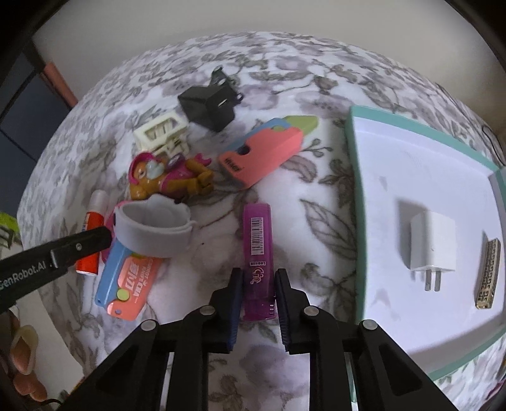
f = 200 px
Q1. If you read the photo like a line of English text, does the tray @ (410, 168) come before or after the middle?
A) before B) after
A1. B

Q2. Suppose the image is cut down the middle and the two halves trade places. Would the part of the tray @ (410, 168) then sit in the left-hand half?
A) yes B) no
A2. A

